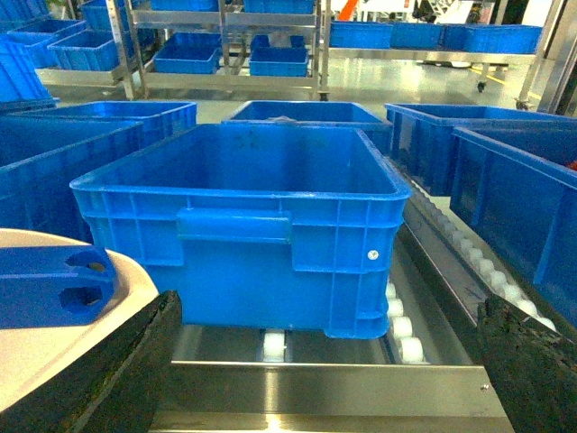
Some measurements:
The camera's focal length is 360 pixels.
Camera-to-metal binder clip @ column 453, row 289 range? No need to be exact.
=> No metal binder clip in view, so I can't say.
Find a large blue crate. Give the pixel, then the depth in inches.
=> column 244, row 231, 13 inches
